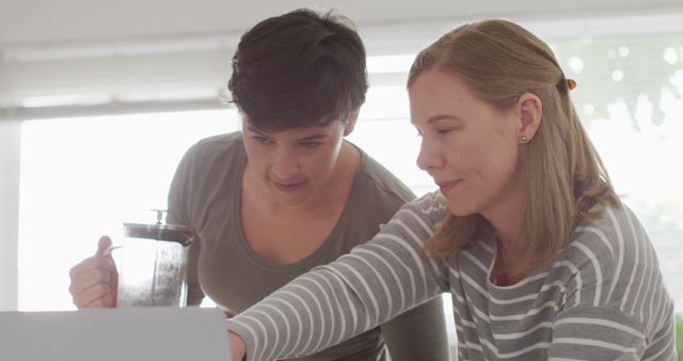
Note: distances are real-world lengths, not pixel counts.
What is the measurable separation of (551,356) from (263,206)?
0.66m

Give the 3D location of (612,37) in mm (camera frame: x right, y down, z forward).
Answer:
(949, -500, 3049)

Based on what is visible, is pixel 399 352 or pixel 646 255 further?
pixel 399 352

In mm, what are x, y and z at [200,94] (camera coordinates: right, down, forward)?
(-533, -324, 3277)

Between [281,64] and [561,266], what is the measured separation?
0.46 metres

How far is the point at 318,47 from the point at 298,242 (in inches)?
14.2

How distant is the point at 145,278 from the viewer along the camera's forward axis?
3.66 ft

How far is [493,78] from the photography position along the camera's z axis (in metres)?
1.06

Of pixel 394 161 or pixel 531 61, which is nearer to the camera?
pixel 531 61

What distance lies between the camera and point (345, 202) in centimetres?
141

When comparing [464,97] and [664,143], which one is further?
[664,143]

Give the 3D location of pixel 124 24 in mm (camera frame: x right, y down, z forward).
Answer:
(-811, -584, 3246)

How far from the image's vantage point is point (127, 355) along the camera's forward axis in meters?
0.61

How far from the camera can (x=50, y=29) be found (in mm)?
3307

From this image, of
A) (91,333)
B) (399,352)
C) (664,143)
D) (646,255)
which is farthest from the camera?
(664,143)

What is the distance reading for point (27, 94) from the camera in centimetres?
338

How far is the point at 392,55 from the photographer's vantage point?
124 inches

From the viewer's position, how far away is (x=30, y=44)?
332cm

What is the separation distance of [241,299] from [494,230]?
0.48 m

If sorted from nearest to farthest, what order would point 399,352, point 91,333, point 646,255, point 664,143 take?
point 91,333 → point 646,255 → point 399,352 → point 664,143

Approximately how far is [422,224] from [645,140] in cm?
209

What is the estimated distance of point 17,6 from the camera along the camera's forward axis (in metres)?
3.34

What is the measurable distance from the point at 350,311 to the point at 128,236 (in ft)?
0.95
